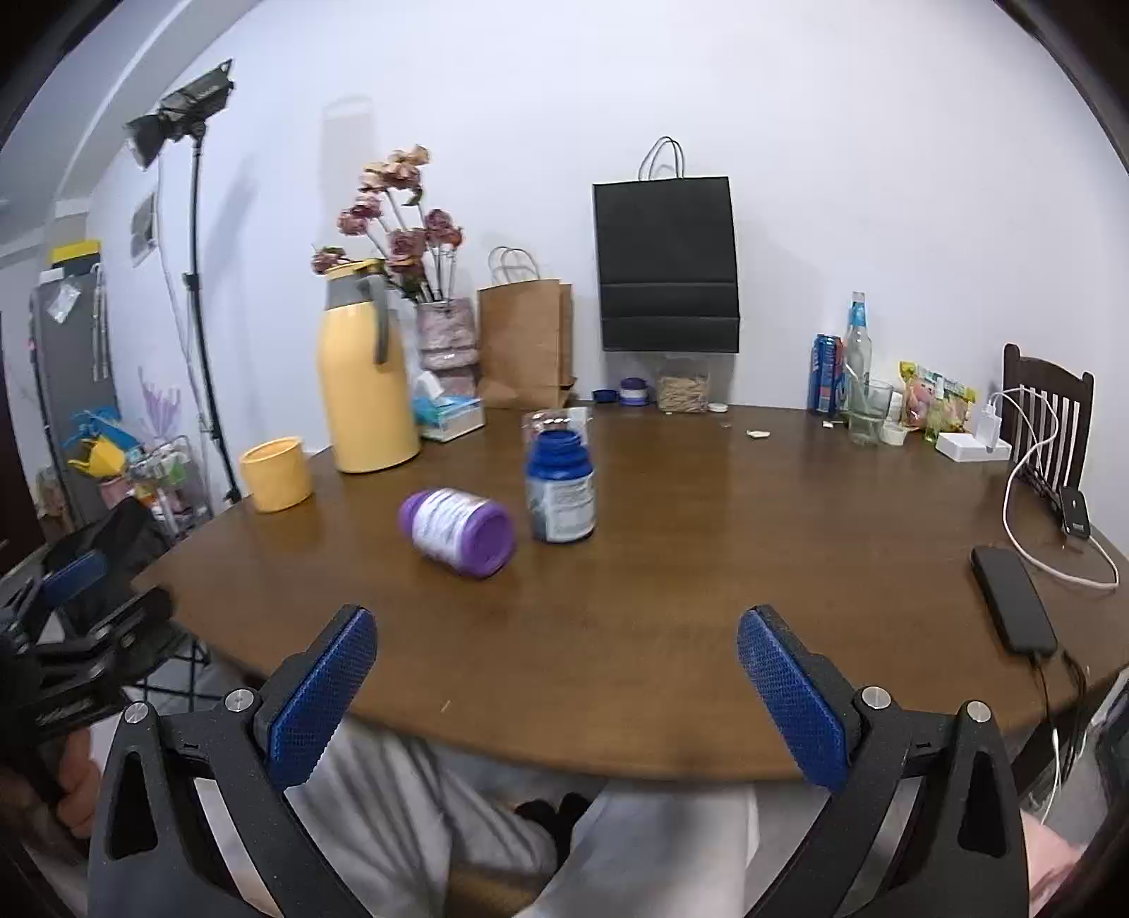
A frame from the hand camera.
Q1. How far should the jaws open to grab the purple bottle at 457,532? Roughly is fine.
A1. 0.06 metres

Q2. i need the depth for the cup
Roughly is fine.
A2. 0.48 metres

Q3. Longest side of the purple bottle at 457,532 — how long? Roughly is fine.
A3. 0.11 metres

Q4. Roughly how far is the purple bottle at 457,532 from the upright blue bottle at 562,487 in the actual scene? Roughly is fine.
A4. 0.10 metres

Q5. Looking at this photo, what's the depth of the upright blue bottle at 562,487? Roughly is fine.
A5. 0.37 metres

